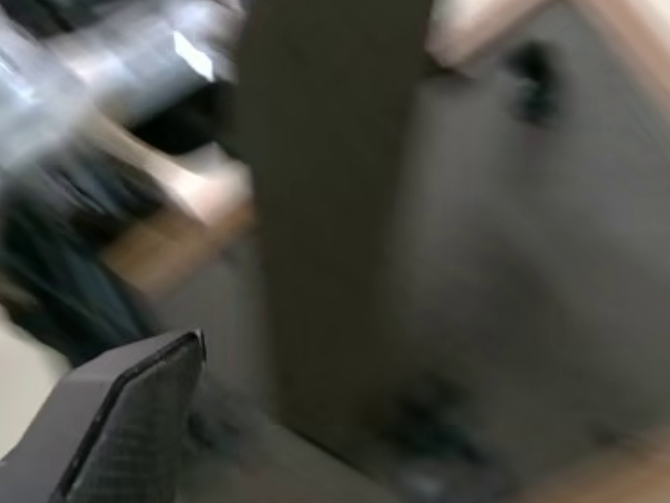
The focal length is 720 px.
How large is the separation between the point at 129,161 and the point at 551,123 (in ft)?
0.435

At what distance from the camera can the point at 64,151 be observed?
199mm

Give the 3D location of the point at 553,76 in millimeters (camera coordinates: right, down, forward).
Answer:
(68, -54, 220)

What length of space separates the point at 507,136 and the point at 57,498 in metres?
0.183

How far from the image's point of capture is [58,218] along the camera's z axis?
7.75 inches

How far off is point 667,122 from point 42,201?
6.67 inches

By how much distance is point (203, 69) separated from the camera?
224mm

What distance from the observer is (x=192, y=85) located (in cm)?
22.5

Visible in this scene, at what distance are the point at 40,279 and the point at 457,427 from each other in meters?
0.112

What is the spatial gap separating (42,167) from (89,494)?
0.472 ft

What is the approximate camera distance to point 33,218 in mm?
191

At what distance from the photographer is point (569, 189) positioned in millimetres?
197

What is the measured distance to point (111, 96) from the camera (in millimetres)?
232

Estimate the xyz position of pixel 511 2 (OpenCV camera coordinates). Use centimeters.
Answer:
(6.1, -8.5, 24.5)

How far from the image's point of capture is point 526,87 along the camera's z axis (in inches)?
8.81

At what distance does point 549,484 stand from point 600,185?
3.22 inches

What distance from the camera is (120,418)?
73 mm

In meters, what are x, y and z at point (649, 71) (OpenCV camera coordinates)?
(0.091, -0.052, 0.205)
